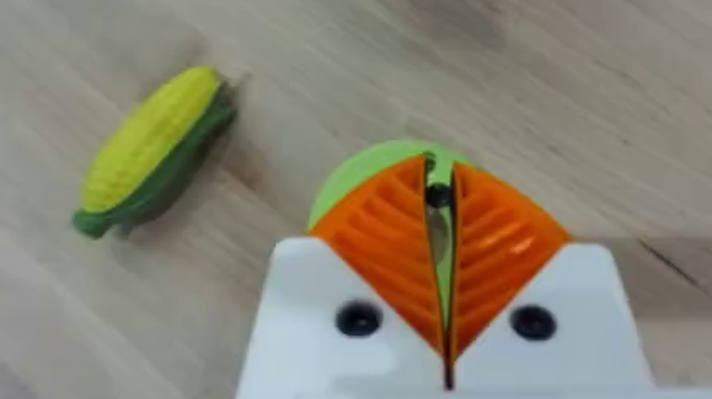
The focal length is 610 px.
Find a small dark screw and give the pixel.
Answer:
(437, 191)

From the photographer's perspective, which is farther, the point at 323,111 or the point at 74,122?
the point at 74,122

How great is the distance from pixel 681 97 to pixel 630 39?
37mm

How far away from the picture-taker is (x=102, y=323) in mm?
309

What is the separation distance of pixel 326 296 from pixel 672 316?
182 millimetres

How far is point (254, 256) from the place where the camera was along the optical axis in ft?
0.977

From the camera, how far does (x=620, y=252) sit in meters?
0.265

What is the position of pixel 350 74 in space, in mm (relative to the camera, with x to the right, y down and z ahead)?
(-3, -62, 301)

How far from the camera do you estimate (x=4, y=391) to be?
314mm

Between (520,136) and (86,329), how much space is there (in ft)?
0.738

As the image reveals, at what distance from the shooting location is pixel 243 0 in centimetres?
31.8

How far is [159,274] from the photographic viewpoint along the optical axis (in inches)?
12.06

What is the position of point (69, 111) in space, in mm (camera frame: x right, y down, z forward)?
(-144, -46, 328)

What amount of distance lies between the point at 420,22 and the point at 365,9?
0.029m

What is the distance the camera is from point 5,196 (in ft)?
1.077

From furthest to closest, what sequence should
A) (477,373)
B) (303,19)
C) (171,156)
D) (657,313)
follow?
(303,19), (171,156), (657,313), (477,373)

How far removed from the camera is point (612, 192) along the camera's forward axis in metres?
0.269
